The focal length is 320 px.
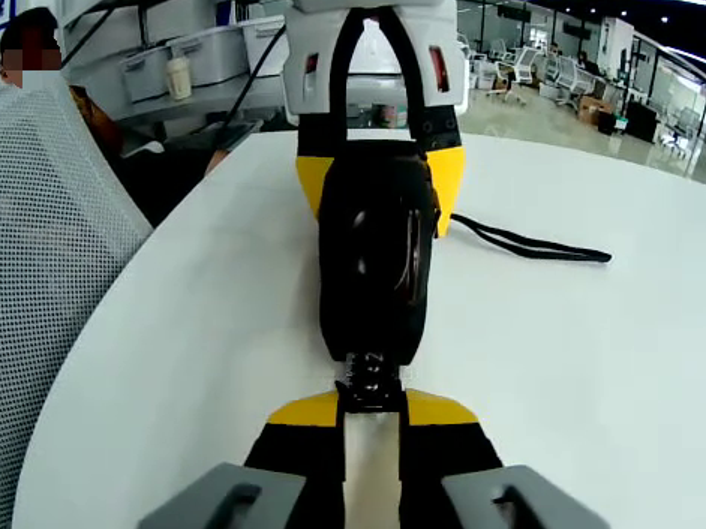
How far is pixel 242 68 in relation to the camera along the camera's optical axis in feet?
3.530

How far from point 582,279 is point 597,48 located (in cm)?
632.5

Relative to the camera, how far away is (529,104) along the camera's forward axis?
339.3 centimetres

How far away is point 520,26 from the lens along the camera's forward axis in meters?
3.764

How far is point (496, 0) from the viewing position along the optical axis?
3.628m

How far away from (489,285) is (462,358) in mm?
57

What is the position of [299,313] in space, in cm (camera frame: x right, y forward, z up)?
(-3.0, 17.5, -2.8)

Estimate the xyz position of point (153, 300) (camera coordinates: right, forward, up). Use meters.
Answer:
(-0.135, 0.184, -0.026)

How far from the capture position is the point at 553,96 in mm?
3467

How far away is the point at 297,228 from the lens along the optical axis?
23.5 centimetres

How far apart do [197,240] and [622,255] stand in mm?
348

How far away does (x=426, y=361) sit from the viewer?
0.148m

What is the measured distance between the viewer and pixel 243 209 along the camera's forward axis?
261 mm

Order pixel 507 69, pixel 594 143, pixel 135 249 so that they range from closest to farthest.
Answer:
pixel 135 249, pixel 594 143, pixel 507 69

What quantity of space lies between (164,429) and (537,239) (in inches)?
10.63

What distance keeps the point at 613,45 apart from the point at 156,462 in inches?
247.38

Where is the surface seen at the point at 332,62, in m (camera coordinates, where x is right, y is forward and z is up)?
(-0.012, 0.138, 0.102)

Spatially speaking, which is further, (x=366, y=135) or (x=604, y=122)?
(x=604, y=122)

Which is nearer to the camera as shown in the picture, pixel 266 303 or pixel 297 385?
pixel 297 385

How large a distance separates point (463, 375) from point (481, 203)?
0.540ft

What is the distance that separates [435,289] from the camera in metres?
0.183

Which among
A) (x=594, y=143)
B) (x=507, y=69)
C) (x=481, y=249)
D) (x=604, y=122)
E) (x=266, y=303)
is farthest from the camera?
(x=507, y=69)
